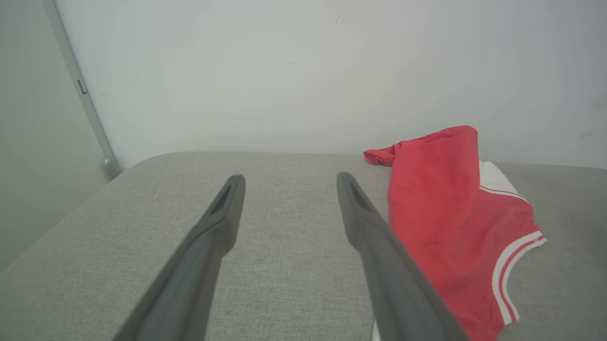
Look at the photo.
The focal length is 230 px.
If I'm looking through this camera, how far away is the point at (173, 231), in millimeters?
279 millimeters

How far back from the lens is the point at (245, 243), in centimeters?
26.1 centimeters

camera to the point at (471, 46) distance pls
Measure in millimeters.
522 millimeters

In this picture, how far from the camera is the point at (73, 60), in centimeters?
54.5 centimeters

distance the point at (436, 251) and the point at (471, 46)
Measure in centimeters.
53.0 centimeters

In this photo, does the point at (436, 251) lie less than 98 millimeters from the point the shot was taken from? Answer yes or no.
no

